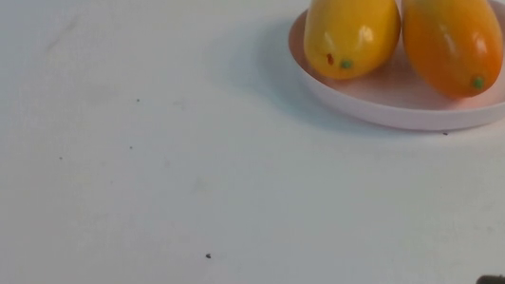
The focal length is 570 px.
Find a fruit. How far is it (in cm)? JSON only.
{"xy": [353, 19], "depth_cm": 35.7}
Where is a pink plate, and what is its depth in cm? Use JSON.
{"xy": [389, 97], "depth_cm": 38.5}
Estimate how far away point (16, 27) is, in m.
0.470
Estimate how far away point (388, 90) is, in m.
0.390
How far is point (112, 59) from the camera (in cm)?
43.1
